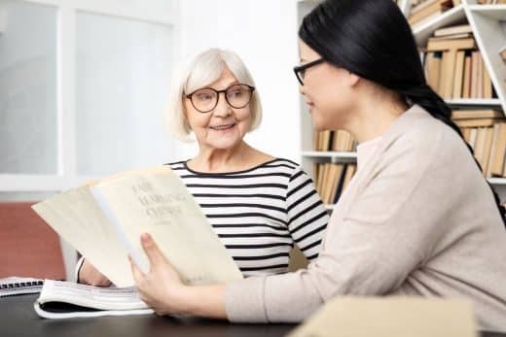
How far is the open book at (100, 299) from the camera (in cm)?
135.2
